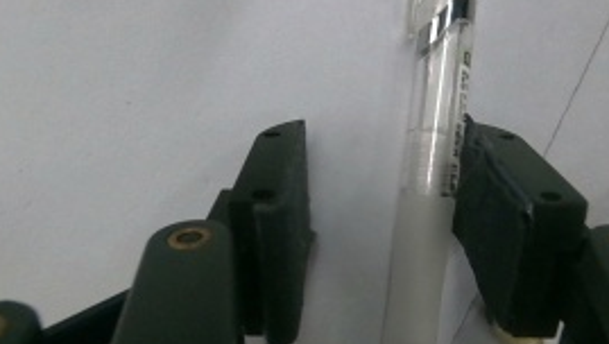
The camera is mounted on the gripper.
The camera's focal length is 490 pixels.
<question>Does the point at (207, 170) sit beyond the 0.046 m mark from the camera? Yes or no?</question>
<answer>Yes.</answer>
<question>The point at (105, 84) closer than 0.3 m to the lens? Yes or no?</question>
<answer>Yes.</answer>
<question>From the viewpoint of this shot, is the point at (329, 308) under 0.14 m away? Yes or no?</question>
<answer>Yes.</answer>
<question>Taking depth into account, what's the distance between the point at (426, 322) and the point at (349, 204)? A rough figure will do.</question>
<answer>0.03 m.</answer>
